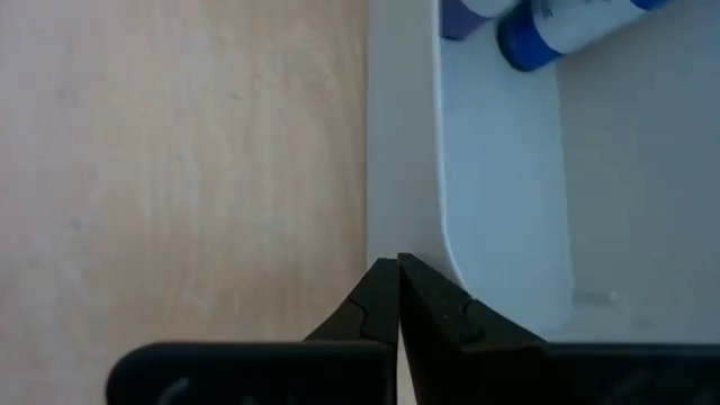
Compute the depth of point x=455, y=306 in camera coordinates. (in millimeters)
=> 71 mm from the camera.
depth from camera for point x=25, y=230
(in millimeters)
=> That's 101 mm.
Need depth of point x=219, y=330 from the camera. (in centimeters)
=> Around 11.8 cm.
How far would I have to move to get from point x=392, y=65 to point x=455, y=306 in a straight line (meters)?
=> About 0.094 m.
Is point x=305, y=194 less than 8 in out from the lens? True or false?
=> True.
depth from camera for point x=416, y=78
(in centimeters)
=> Roughly 11.4 cm.
